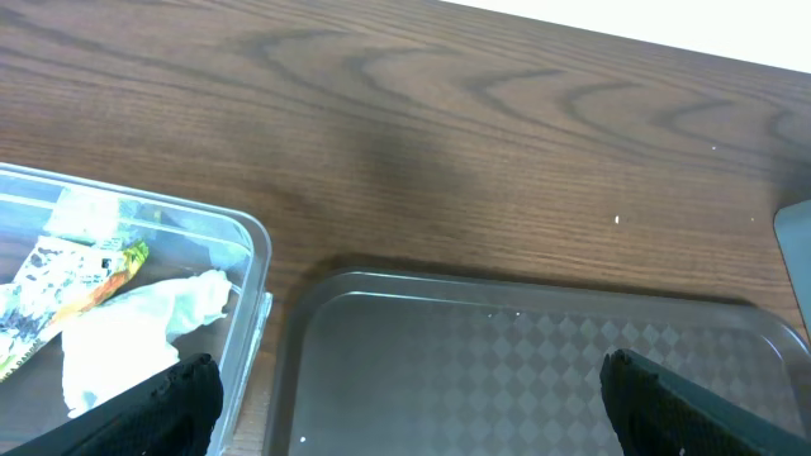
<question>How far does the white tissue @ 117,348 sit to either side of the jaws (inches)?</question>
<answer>Something like 6.4 inches left.</answer>
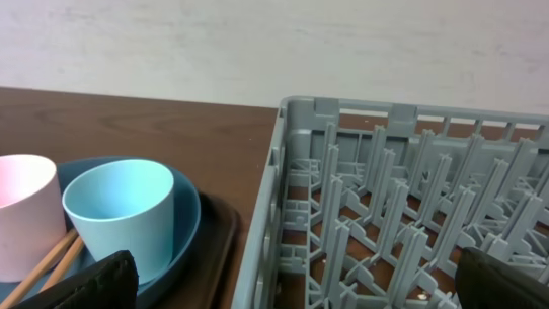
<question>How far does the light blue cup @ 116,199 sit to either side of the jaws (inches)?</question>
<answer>Something like 5.8 inches left.</answer>
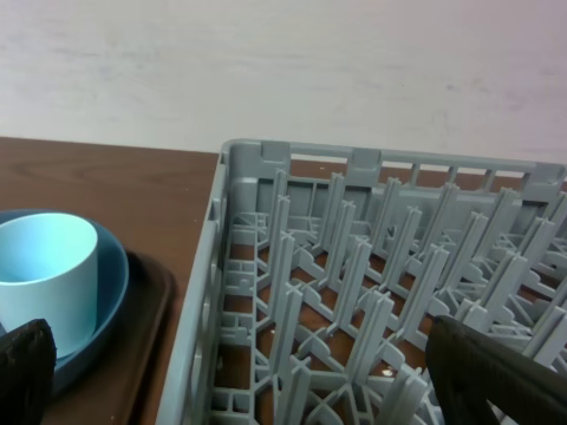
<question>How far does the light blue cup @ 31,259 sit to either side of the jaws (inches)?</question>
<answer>Something like 5.8 inches left.</answer>
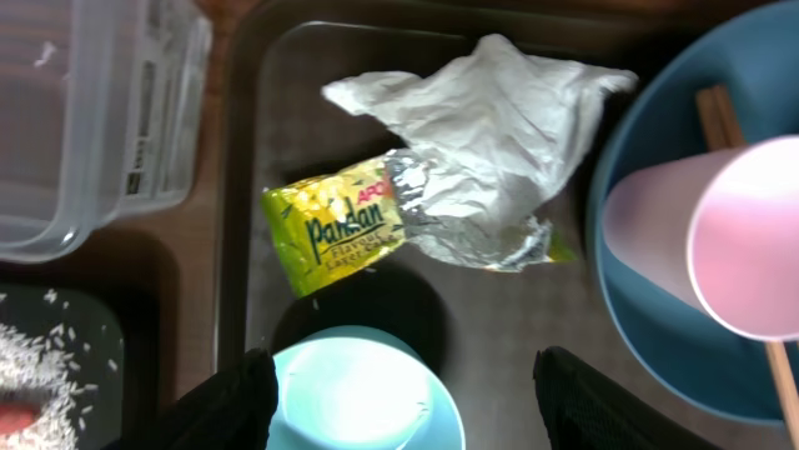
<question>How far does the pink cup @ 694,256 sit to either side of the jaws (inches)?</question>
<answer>Something like 4.3 inches right.</answer>
